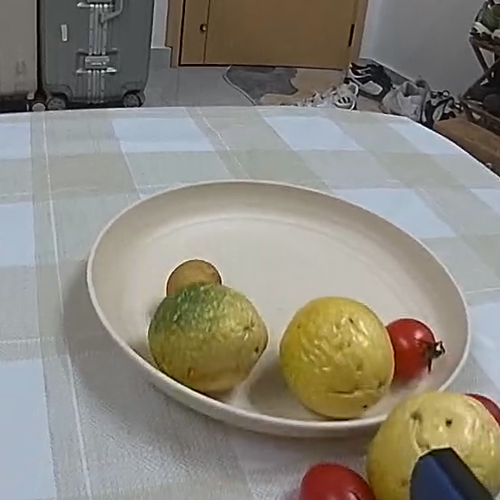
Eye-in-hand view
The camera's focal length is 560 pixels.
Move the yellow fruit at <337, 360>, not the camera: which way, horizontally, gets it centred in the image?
left
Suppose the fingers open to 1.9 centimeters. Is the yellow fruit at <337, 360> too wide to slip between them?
yes
